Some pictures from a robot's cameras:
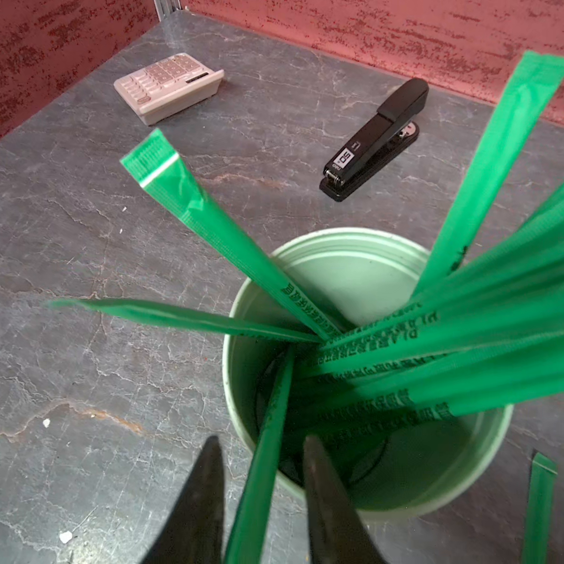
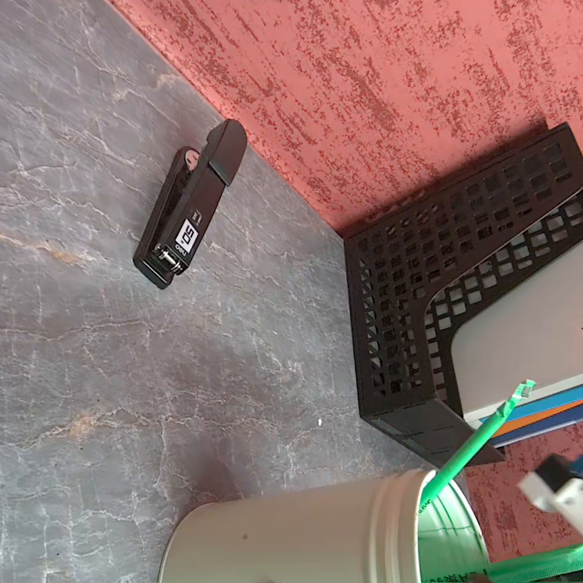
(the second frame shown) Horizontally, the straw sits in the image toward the right.
